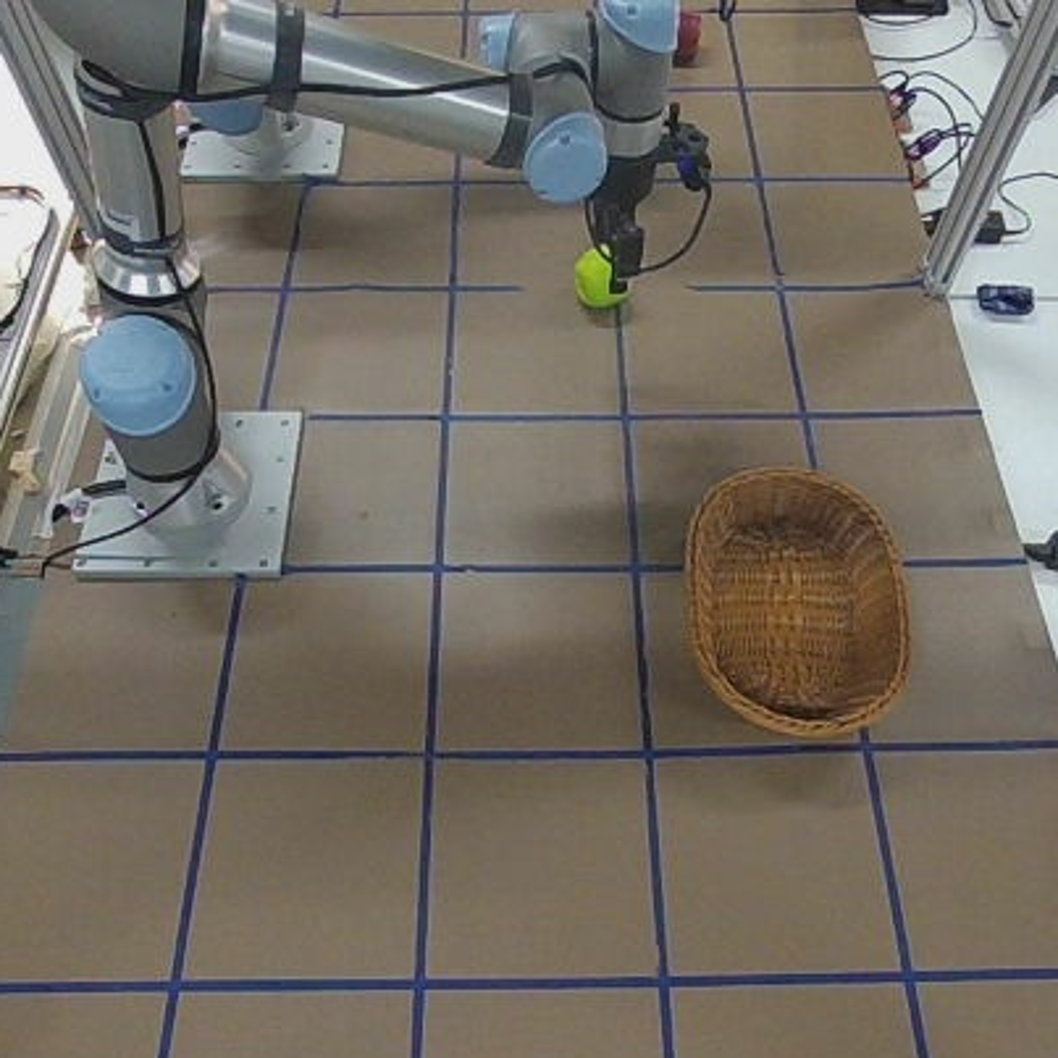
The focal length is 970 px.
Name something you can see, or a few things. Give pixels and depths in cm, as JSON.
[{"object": "small blue device", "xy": [1001, 300], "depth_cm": 149.1}, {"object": "wicker basket", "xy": [799, 592], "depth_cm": 114.1}, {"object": "aluminium frame post", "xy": [1019, 85], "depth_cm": 113.4}]
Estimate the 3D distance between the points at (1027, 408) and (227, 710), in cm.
117.8
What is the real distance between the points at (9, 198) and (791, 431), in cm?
229.1
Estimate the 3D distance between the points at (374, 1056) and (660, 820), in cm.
36.5
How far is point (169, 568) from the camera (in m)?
1.177
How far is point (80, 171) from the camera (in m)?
1.226
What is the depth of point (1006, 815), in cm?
102.3
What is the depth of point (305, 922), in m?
0.979
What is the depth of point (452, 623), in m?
1.147
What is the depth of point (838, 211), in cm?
150.5
